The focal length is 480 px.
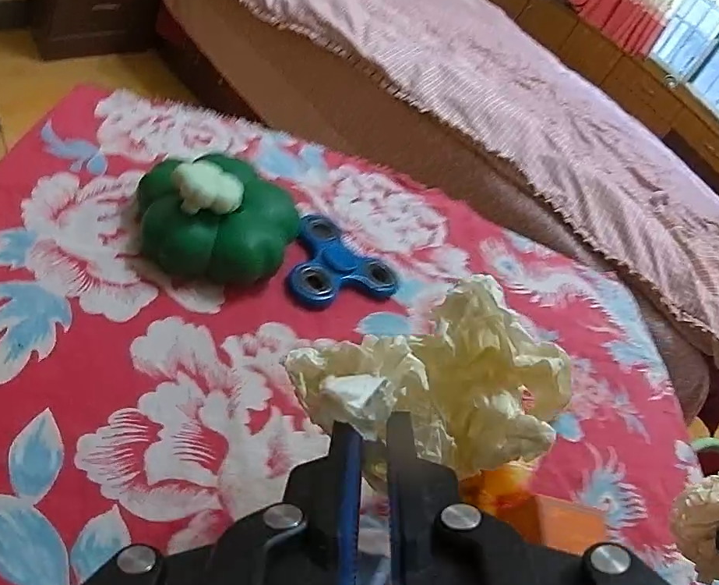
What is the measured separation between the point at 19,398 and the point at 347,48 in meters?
0.962

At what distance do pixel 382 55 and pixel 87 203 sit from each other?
84.3cm

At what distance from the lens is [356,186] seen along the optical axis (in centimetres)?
36.3

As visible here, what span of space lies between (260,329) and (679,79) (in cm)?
360.4

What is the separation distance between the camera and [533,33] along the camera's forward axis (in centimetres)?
276.3

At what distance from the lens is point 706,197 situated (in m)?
1.553

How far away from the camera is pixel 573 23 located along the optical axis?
2.589 metres

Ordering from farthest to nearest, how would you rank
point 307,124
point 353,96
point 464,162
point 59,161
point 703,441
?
point 307,124 → point 353,96 → point 464,162 → point 703,441 → point 59,161

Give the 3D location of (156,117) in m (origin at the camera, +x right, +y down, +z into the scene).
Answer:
(-0.152, -0.130, 0.317)

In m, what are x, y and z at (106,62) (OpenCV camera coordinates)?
(-0.854, -0.770, 1.309)

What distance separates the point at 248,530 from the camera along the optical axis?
0.073 meters

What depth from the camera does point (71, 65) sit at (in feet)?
4.011

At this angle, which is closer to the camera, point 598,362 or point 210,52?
point 598,362

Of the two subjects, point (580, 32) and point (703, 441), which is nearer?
point (703, 441)

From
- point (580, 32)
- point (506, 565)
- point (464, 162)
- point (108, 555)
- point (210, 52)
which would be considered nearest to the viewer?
point (506, 565)

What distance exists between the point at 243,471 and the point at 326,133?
932 mm

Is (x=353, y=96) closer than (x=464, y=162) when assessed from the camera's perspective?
No

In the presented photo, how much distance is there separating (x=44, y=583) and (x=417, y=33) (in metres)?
1.199

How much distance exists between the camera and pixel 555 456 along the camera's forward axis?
0.261 metres

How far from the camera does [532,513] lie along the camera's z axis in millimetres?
169

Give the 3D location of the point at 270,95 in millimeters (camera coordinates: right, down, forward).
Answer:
(-221, -483, 1097)

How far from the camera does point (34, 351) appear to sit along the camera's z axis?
17.4cm

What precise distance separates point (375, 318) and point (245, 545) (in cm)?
21.1
